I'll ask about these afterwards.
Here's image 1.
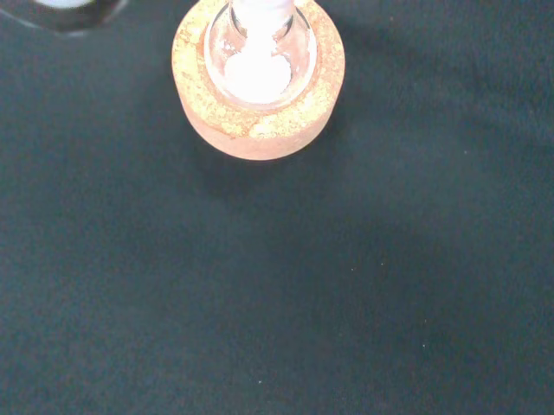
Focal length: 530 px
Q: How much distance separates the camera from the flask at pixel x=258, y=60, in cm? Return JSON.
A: {"answer_cm": 22.2}
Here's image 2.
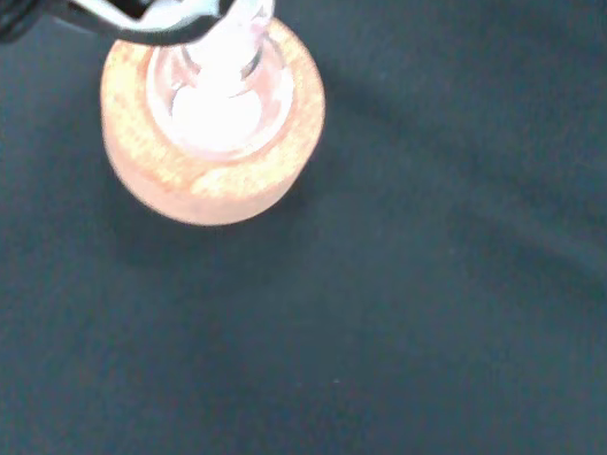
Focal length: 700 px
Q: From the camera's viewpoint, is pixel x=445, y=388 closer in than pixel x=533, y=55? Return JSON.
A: {"answer": true}
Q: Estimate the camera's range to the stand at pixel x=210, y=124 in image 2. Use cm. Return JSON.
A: {"answer_cm": 23.5}
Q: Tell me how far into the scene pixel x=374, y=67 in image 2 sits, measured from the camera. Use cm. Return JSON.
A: {"answer_cm": 30.2}
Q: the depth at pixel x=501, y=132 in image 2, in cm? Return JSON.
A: {"answer_cm": 30.9}
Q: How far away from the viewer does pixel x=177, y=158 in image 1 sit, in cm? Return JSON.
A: {"answer_cm": 25.6}
